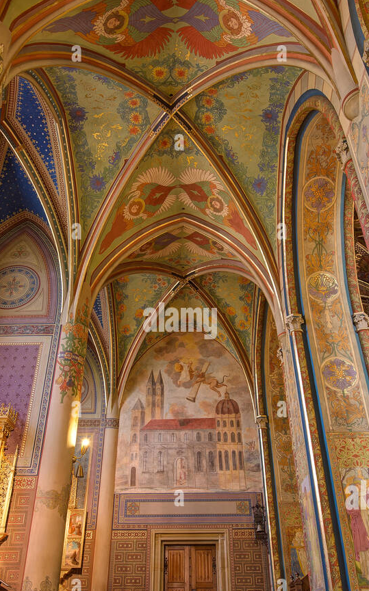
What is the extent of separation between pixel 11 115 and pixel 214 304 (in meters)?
7.28

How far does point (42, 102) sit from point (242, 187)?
4073mm

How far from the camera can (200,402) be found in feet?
46.5

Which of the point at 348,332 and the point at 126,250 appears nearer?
the point at 348,332

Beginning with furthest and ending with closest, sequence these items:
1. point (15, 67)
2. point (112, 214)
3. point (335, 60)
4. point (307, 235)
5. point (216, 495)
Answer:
point (216, 495) > point (112, 214) > point (307, 235) > point (15, 67) > point (335, 60)

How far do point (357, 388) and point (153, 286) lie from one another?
25.0ft

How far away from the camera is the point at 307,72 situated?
787 cm

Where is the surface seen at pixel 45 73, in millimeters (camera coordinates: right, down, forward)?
(-2396, -3781, 9015)

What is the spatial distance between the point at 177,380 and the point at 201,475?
2.88m

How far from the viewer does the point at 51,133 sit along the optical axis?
9823 millimetres

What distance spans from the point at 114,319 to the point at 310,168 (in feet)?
24.3

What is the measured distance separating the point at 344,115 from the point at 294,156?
3.70 metres

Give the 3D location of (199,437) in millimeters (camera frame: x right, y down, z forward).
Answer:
(425, 4008, 13597)

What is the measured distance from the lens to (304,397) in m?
7.50

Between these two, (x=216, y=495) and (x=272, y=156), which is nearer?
(x=272, y=156)

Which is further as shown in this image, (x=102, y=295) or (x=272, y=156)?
(x=102, y=295)

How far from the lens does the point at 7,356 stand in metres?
10.5

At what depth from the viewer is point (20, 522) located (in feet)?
28.1

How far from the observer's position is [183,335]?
15255 mm

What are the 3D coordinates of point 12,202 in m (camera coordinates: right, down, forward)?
(-3.84, -2.05, 11.34)

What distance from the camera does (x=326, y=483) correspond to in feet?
22.7

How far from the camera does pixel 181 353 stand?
15.0 metres

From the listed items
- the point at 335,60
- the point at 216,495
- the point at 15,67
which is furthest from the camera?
the point at 216,495
